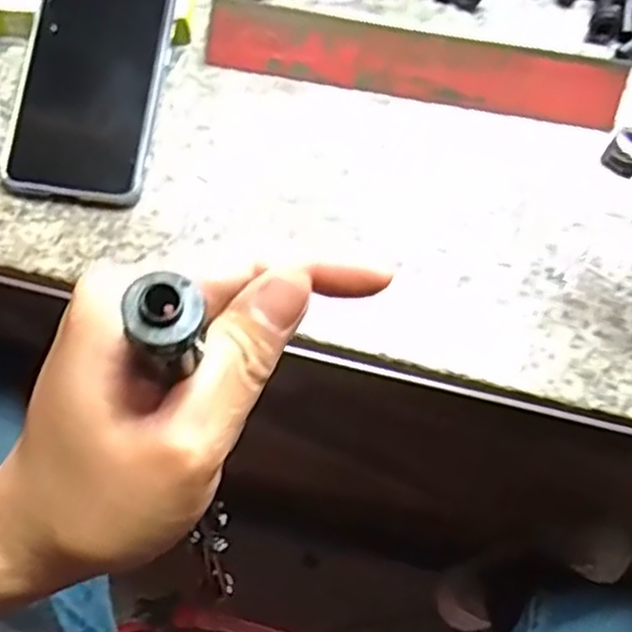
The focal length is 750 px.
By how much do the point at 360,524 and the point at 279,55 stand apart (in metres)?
0.734

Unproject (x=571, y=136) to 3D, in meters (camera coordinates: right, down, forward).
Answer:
(0.140, -0.099, 0.425)

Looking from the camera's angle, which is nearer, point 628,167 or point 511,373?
point 628,167

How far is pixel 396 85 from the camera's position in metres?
0.435

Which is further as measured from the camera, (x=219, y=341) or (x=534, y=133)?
(x=534, y=133)

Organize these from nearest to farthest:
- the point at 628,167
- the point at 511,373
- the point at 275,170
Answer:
the point at 628,167 → the point at 511,373 → the point at 275,170

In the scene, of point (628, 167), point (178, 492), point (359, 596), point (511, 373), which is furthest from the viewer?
point (359, 596)

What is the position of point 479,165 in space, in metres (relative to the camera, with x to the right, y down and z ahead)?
(0.089, -0.082, 0.419)

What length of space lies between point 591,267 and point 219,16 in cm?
24.7

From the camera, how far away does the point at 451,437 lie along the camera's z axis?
96.5 centimetres

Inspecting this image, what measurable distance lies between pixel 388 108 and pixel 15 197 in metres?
0.212

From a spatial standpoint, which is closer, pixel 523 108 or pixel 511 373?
pixel 511 373

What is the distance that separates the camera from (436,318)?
14.90 inches

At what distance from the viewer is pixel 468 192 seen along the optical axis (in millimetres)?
411

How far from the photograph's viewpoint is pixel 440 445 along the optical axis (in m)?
0.970

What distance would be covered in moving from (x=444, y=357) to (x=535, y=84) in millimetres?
170

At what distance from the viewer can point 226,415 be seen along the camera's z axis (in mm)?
185

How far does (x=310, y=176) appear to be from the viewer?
0.413 m

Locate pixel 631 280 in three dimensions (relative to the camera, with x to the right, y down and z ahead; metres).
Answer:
(0.161, -0.018, 0.392)

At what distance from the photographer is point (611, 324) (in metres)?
0.381

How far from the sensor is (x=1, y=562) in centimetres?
19.5

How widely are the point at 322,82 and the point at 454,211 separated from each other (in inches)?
4.28

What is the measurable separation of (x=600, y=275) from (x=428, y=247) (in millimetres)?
88
